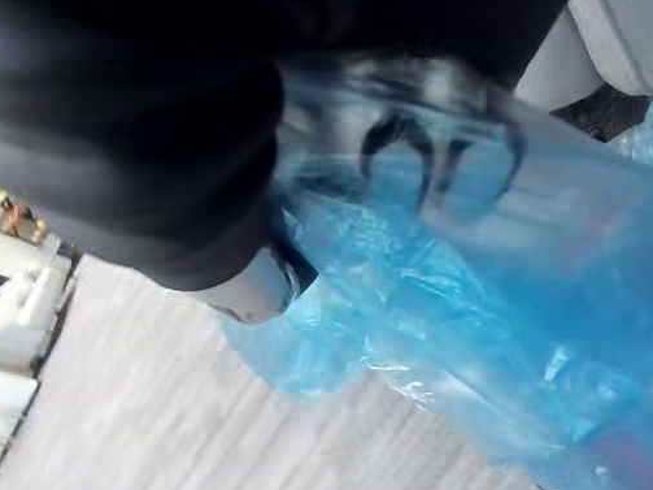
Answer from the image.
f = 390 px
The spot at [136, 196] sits 9.6 cm from the camera.
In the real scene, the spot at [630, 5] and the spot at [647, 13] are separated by 2.6 cm, point to point.
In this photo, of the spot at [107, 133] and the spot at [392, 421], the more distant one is the spot at [392, 421].
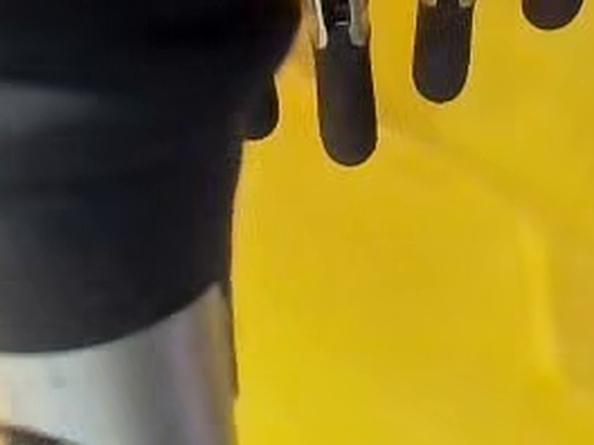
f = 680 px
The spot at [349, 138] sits 17.4 cm from the camera.
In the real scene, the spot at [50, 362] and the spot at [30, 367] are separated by 0.2 cm, point to point.
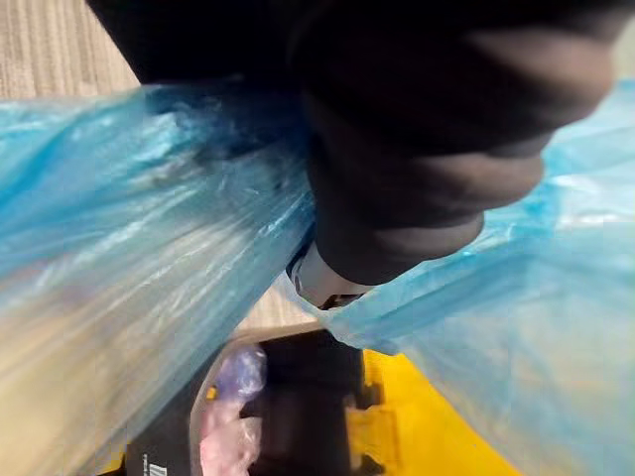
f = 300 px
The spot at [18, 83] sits 46.3 cm from the camera.
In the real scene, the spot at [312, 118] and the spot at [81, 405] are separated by 14.4 cm, point to point.
